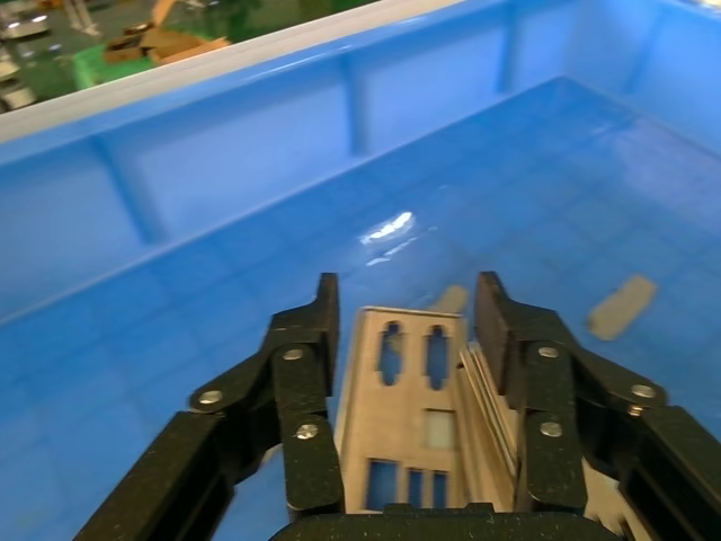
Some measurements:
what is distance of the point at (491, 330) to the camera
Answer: 5.6 inches
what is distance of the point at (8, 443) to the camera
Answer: 7.3 inches
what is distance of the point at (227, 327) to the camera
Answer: 8.6 inches
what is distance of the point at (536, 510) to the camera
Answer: 3.0 inches
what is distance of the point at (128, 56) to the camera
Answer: 86.3 inches
